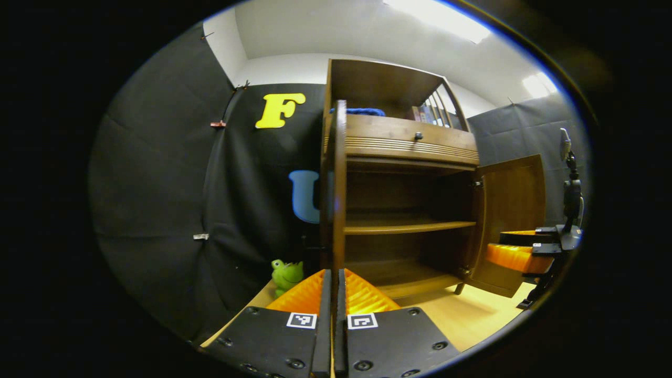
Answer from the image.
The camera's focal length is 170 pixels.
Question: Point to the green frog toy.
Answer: (286, 275)

